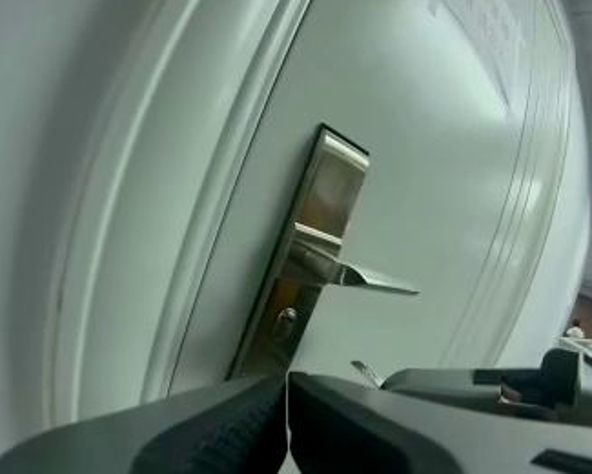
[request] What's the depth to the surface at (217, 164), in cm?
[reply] 21.0 centimeters
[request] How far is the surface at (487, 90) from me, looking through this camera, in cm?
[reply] 40.2 centimeters
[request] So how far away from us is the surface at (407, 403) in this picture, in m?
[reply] 0.074 meters
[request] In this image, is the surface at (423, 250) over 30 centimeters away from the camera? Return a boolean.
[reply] true
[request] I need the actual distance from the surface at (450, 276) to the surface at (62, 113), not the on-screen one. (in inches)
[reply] 22.0 inches
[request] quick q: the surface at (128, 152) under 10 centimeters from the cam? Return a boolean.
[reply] false
